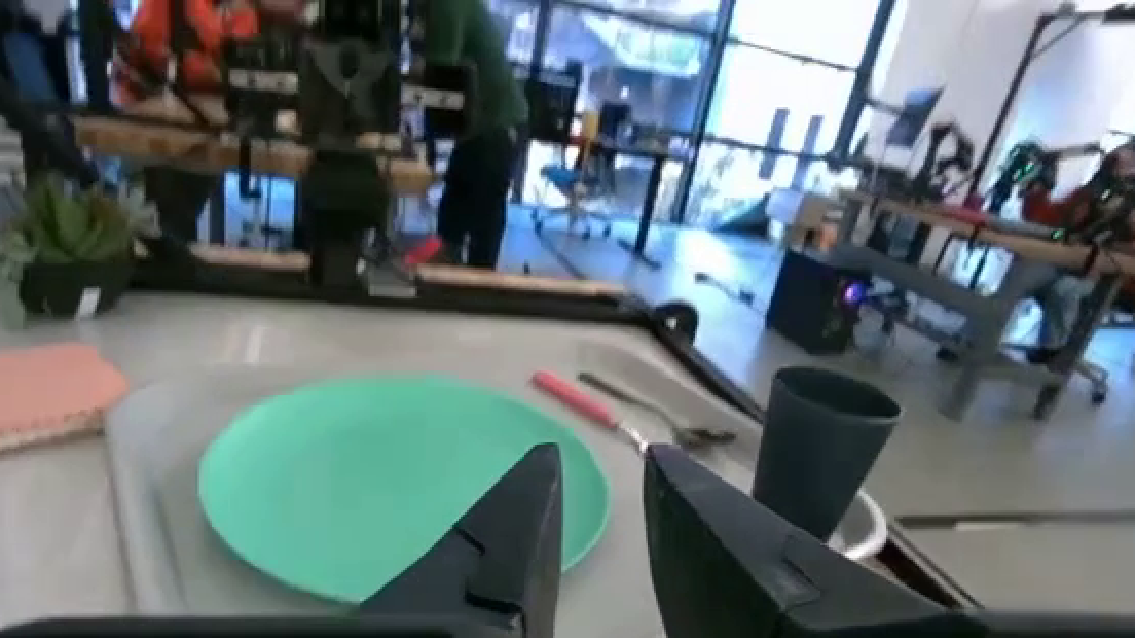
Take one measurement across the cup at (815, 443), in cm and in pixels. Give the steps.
Physical span: about 6.8 cm
Opposite edges: (765, 414), (866, 474)
Span in pixels = sqrt((866 - 765)^2 + (474 - 414)^2) = 117 px
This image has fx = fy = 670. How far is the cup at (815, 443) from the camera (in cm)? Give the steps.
Distance = focal length * physical span / span in pixels = 670 * 6.8 / 117 = 38.9 cm
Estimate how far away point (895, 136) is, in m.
4.228
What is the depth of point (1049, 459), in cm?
270.5
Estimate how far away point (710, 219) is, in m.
5.241
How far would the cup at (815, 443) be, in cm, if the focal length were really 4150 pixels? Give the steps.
Distance = focal length * physical span / span in pixels = 4150 * 6.8 / 117 = 241.2 cm
